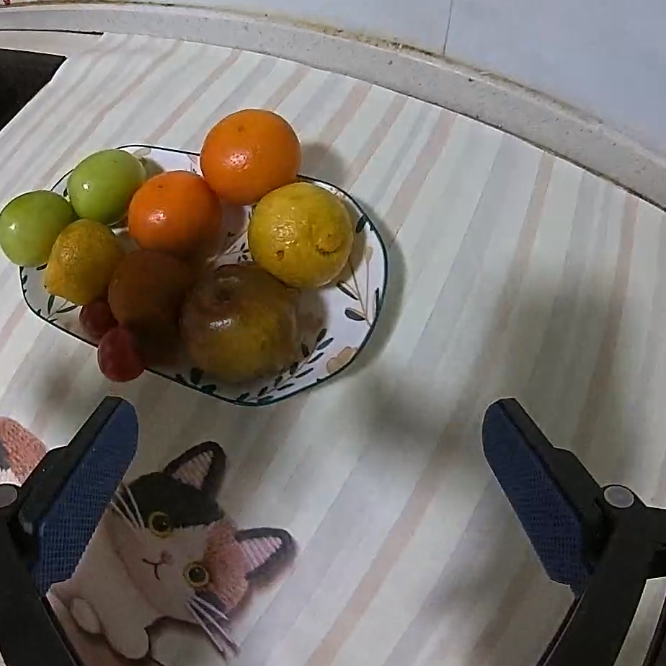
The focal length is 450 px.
What's the brownish apple's width?
[A] 0.017 m [B] 0.063 m [C] 0.009 m [D] 0.033 m
-> B
Of the leaf-patterned oval plate and the brownish apple, which has the smaller depth?
[A] the leaf-patterned oval plate [B] the brownish apple
-> B
